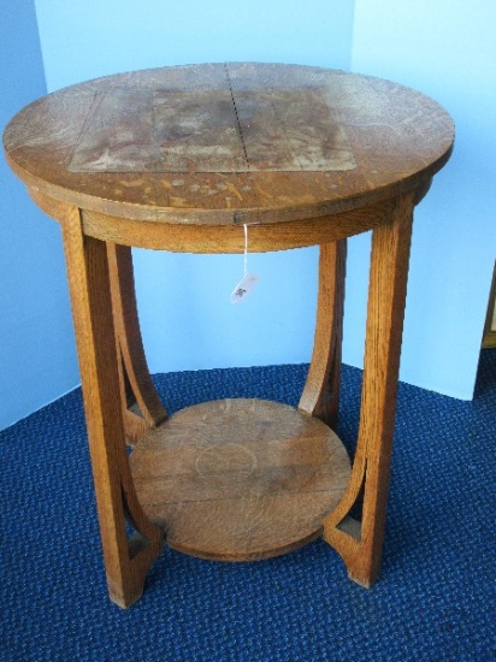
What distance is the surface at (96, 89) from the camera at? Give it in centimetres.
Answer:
195.8 cm
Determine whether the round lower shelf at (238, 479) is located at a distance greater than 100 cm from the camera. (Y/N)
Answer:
Y
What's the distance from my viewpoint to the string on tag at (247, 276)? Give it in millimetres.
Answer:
1631 mm
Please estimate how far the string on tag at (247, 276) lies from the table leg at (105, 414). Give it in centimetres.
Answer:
32.2 cm
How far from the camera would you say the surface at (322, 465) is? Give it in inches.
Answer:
86.2 in
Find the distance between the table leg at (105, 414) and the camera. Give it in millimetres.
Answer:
1768 mm
